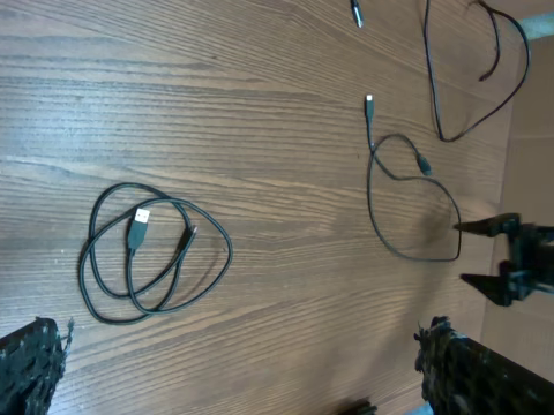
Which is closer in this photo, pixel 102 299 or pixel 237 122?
pixel 102 299

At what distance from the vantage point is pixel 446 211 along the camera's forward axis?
751 mm

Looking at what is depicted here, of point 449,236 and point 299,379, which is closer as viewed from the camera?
point 299,379

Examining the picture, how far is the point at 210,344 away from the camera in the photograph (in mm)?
448

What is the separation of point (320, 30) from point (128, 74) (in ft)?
0.886

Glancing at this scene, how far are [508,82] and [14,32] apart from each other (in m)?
0.921

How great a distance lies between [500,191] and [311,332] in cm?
60.4

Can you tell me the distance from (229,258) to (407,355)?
0.471 meters

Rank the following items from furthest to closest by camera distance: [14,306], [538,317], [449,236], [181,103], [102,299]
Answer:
1. [538,317]
2. [449,236]
3. [181,103]
4. [102,299]
5. [14,306]

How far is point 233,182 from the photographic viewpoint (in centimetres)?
44.4

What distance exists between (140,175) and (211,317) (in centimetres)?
19.0

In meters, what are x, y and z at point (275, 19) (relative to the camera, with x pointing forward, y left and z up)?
(0.456, 0.003, 0.229)

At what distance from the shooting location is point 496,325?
0.890m

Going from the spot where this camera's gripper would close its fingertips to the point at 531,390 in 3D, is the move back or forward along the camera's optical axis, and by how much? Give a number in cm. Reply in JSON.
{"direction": "back", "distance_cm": 2.8}

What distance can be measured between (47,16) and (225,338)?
38.6 centimetres

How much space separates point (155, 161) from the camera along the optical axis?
38.1cm

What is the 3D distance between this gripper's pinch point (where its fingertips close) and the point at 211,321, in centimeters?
37.2

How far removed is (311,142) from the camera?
513mm

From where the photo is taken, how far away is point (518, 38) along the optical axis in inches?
33.87

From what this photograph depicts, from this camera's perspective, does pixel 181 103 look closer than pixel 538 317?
Yes

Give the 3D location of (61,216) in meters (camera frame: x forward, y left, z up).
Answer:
(0.331, 0.199, -0.008)

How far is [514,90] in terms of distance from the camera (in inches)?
34.38

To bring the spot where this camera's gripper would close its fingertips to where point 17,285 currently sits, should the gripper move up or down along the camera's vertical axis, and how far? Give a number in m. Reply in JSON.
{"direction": "down", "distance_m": 0.036}

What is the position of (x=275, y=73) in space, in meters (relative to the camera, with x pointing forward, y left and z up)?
(0.464, 0.003, 0.166)

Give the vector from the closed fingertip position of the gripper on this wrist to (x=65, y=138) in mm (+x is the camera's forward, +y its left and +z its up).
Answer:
(231, 184, 96)

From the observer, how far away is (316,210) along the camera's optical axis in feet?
1.749

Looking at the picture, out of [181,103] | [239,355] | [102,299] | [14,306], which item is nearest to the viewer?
[14,306]
